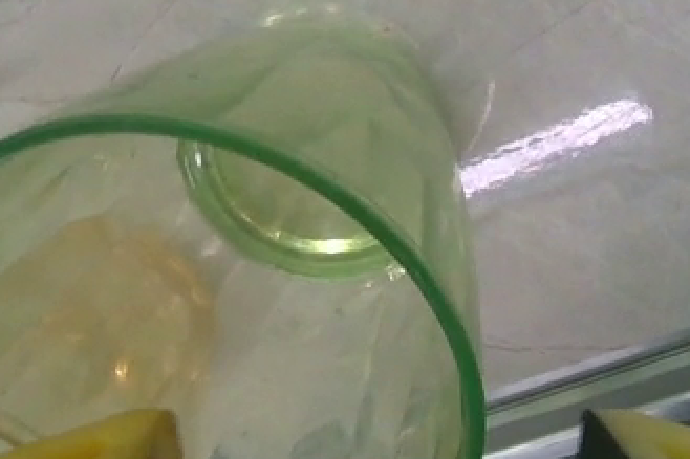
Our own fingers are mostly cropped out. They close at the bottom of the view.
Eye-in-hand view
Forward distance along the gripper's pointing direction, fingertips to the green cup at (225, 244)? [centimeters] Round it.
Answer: Approximately 11 cm.
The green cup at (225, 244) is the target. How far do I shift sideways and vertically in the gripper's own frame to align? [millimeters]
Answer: Move the gripper 38 mm left and 42 mm down.
